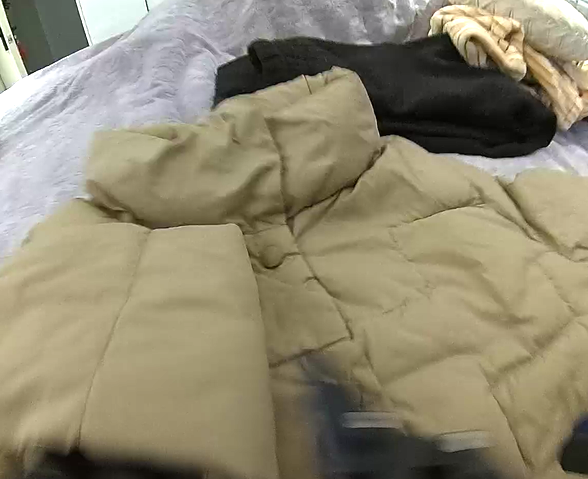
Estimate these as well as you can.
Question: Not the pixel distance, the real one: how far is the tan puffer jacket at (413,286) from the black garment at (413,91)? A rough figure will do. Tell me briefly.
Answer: Just about 0.27 meters.

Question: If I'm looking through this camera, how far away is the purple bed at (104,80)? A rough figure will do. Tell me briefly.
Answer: Approximately 0.45 meters.

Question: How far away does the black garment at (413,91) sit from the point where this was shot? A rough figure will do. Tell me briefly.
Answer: Roughly 0.33 meters.

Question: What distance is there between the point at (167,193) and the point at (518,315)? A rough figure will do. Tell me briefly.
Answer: ~0.24 meters

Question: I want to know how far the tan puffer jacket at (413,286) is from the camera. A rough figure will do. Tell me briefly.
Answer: 0.18 meters or so.

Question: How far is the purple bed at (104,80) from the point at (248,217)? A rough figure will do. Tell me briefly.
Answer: Best guess: 0.49 meters.

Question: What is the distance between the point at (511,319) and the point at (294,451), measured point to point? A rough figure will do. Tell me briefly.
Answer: About 0.15 meters apart.

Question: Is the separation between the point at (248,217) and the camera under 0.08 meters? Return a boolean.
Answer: False

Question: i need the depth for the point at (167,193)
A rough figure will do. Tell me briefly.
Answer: Somewhere near 0.19 meters.

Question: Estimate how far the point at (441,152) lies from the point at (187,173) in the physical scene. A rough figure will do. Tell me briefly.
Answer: Roughly 0.27 meters.

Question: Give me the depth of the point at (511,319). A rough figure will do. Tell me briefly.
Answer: Around 0.16 meters.

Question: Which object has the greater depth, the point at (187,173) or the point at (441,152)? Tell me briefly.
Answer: I think the point at (441,152).

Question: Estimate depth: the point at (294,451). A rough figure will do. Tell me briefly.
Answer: 0.10 meters.

